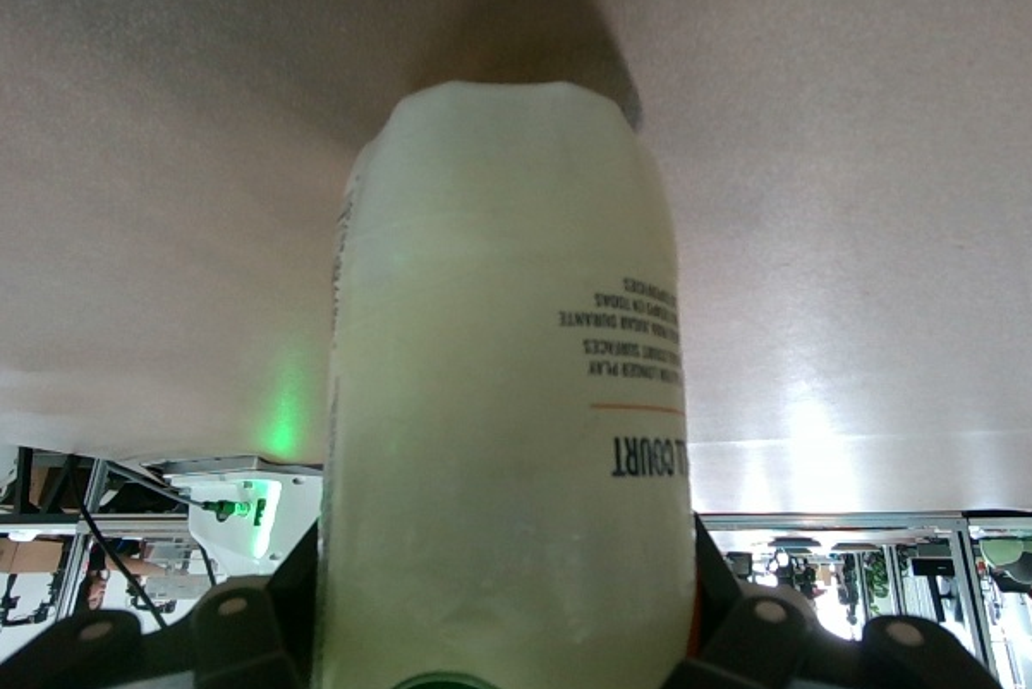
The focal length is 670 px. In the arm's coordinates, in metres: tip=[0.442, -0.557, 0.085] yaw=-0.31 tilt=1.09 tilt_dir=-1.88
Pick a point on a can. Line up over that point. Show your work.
Can: pixel (507, 384)
Where the gripper would land: (518, 216)
Gap right in the picture ≈ 0.003 m
Gap up in the picture ≈ 0.075 m (measured parallel to the ground, though from here the point appears below the landing spot)
Picture right, in the arm's axes = (cos(yaw), sin(yaw)) = (cos(-0.31), sin(-0.31)) = (0.952, -0.305)
Picture up, in the arm's axes = (-sin(yaw), cos(yaw)) = (0.305, 0.952)
Move = gap right × picture right + gap up × picture up = 0.003 × (0.952, -0.305) + 0.075 × (0.305, 0.952) = (0.026, 0.070) m
Goal = tip + move = (0.442, -0.557) + (0.026, 0.070) = (0.468, -0.487) m
Length of the move = √(0.026² + 0.070²) = 0.075 m
Lined up to begin with (within 0.02 m)? 0.075 ≥ 0.02, so no
